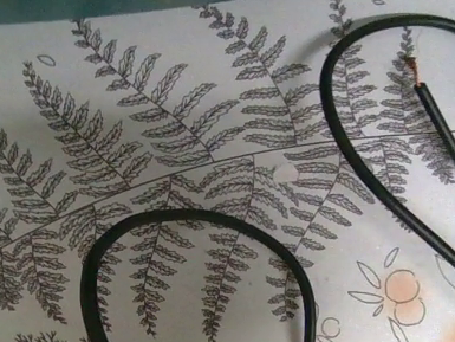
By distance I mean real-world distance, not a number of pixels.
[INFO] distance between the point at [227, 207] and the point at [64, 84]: 5.7 centimeters
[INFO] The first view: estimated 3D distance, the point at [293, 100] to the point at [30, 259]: 8.7 centimeters
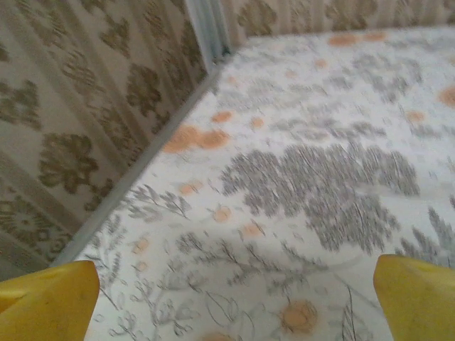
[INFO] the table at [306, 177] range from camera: 23.0 centimeters
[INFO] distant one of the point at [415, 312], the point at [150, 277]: The point at [150, 277]
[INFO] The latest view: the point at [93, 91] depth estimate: 30.9 centimeters
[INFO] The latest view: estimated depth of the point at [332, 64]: 34.2 centimeters
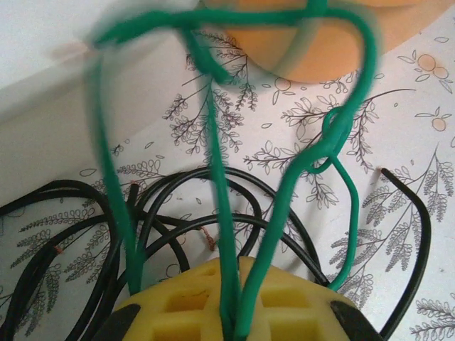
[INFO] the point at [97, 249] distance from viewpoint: 11.3 centimeters
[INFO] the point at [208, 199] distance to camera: 12.3 centimeters
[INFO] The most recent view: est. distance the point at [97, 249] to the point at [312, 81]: 12.8 centimeters
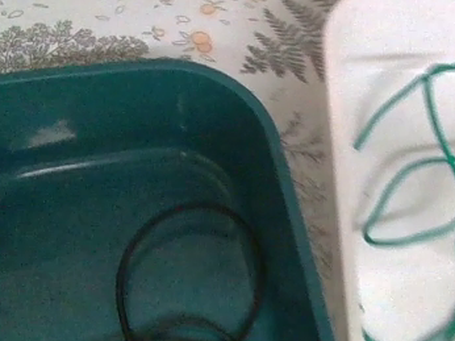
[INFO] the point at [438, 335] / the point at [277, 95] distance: 16.2 centimeters
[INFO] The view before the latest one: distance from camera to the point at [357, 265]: 12.1 centimeters
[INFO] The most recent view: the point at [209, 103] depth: 24.3 centimeters
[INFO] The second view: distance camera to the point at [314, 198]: 21.4 centimeters
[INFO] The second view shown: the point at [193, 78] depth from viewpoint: 47.0 centimeters
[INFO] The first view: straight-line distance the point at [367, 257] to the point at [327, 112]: 4.4 centimeters
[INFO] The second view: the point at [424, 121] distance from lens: 24.2 centimeters
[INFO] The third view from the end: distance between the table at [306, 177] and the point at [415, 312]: 16.0 centimeters
